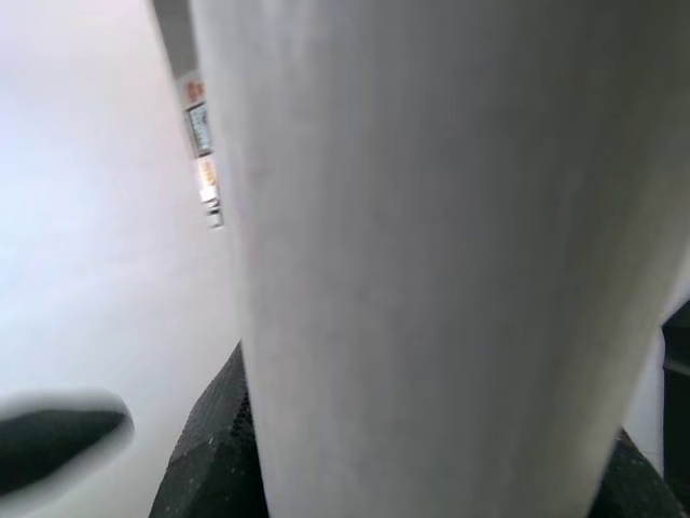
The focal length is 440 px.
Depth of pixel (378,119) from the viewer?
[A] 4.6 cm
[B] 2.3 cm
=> [A]
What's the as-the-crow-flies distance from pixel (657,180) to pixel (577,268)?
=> 1.3 cm
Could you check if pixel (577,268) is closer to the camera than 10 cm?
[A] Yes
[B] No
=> [A]
